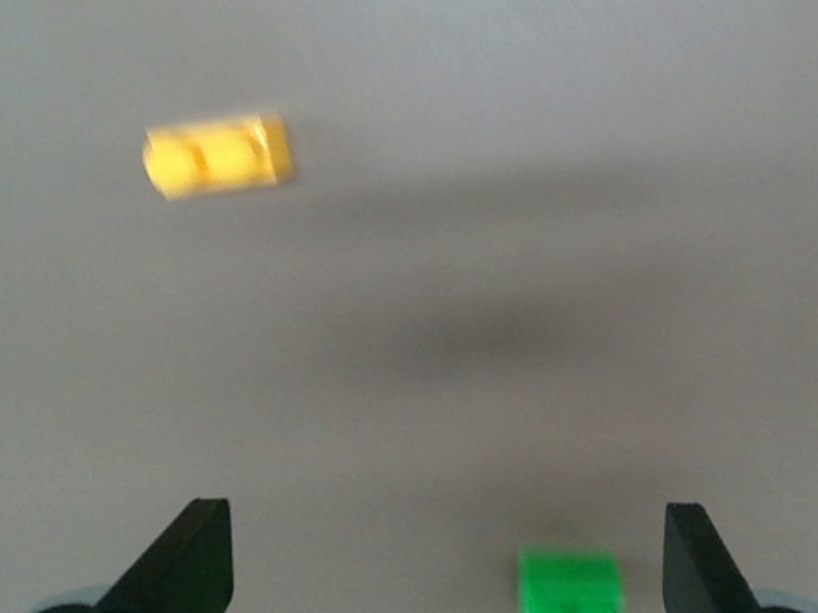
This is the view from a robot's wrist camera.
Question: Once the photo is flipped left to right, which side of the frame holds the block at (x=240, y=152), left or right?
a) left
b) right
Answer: b) right

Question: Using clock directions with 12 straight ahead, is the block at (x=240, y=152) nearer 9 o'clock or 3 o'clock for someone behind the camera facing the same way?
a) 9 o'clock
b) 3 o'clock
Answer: a) 9 o'clock

